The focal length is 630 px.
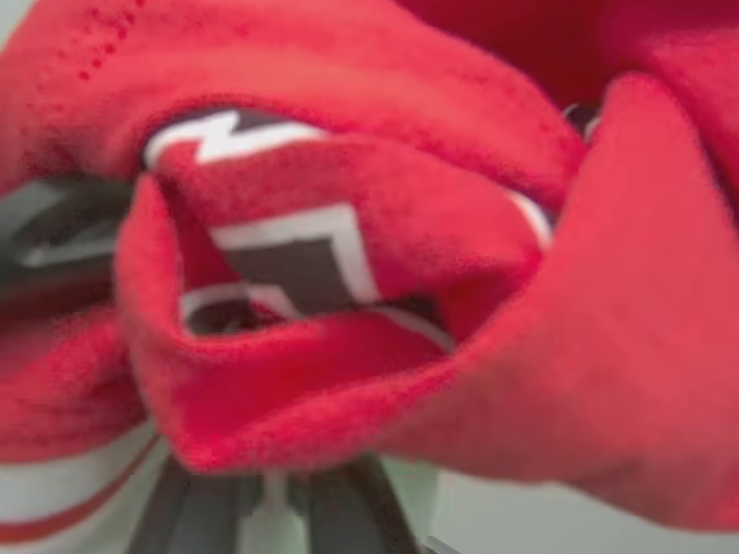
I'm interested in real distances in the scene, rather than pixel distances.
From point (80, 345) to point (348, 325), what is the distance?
0.126 ft

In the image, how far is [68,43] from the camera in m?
0.078

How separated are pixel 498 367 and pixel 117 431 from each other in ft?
0.183

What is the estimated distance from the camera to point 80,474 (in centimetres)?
8.9

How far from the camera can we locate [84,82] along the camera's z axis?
0.251 feet

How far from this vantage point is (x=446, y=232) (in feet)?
0.236

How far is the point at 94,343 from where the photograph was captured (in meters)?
0.082

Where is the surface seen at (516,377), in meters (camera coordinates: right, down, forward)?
(0.015, 0.011, 0.070)

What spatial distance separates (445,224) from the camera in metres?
0.072

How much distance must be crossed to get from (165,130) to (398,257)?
0.103 feet

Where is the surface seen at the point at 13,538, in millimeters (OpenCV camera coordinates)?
(-54, 40, 87)

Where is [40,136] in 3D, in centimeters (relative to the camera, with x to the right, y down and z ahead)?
(-4.4, -1.9, 7.8)

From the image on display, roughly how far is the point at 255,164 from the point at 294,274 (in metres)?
0.014

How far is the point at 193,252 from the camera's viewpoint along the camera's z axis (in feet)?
0.248

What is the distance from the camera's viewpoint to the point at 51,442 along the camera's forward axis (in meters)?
0.085

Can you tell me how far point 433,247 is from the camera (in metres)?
0.072
